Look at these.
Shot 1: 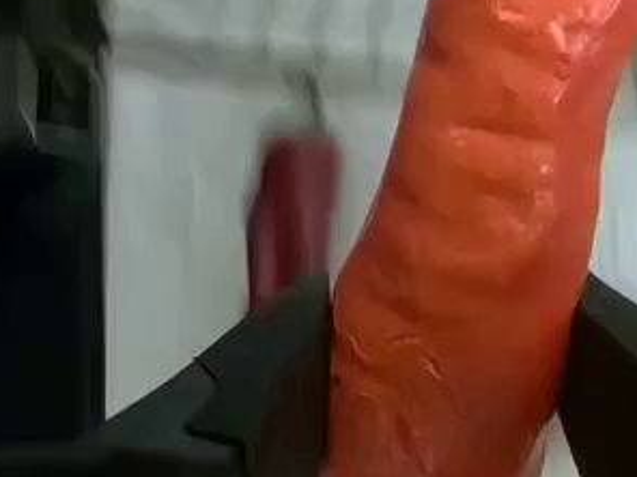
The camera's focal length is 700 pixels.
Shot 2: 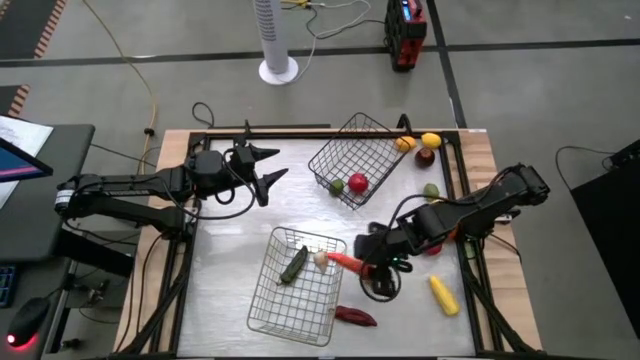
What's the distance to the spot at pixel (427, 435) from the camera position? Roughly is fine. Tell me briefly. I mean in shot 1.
Depth: 0.09 m.
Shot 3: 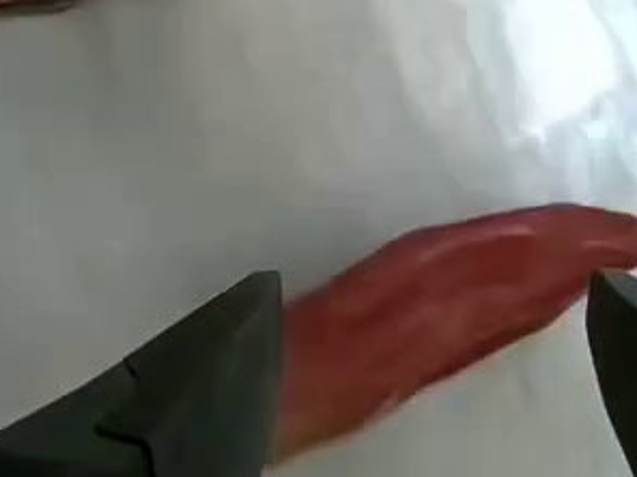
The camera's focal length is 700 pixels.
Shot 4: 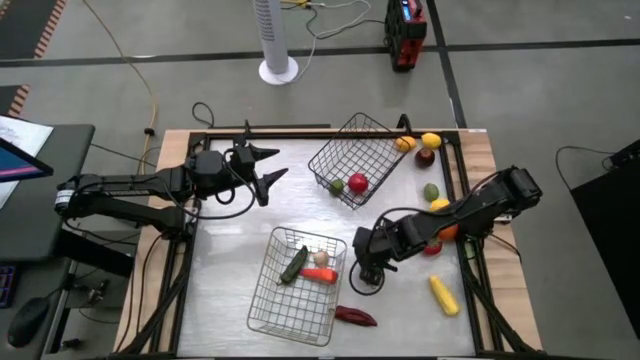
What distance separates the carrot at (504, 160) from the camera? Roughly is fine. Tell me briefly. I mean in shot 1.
Approximately 0.09 m.
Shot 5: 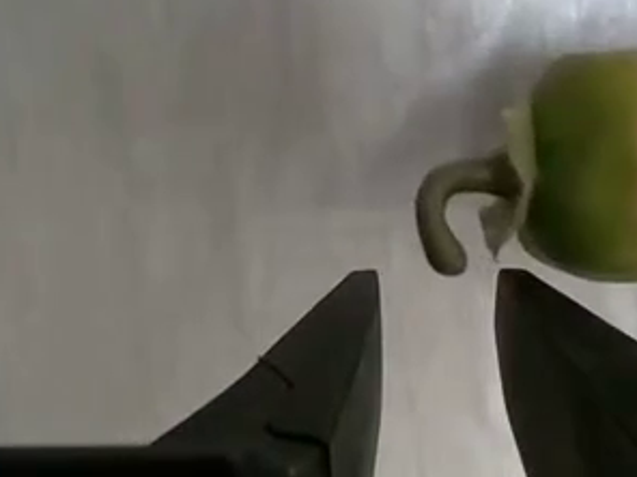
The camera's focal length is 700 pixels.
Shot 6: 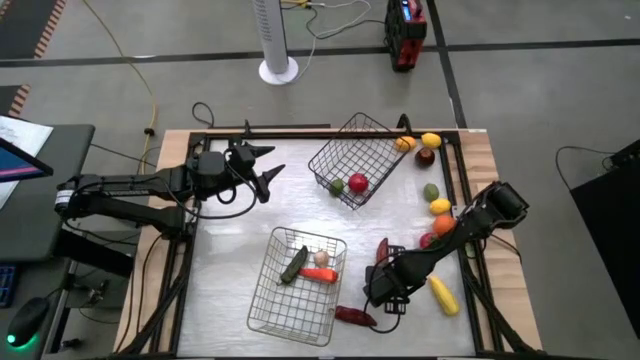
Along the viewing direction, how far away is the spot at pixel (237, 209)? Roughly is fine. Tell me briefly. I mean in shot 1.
Approximately 0.33 m.
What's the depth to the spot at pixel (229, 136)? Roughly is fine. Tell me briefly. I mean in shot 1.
The camera is 0.34 m from the spot at pixel (229, 136).
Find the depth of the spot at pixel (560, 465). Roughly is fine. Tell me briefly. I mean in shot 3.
It's roughly 0.20 m from the lens.
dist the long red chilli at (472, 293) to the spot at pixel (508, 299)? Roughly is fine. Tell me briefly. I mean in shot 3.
Straight line: 0.01 m.
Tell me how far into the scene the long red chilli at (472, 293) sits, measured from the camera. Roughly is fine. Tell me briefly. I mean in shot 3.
0.17 m, roughly.
